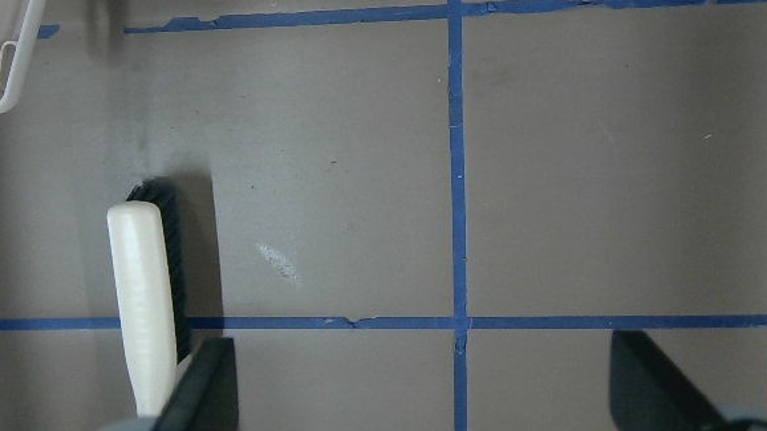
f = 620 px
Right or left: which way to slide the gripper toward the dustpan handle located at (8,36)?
I'm going with left.

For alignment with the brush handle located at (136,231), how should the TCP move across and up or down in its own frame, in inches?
The in-plane displacement from the gripper axis to the brush handle located at (136,231) amounts to 7 in to the left and 2 in down.

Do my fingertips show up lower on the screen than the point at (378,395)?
No.

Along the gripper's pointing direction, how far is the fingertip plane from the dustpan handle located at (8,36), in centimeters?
25 cm more.

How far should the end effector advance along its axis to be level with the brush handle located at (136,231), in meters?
Approx. 0.27 m.

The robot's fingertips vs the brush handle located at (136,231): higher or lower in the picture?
The robot's fingertips are lower in the picture.

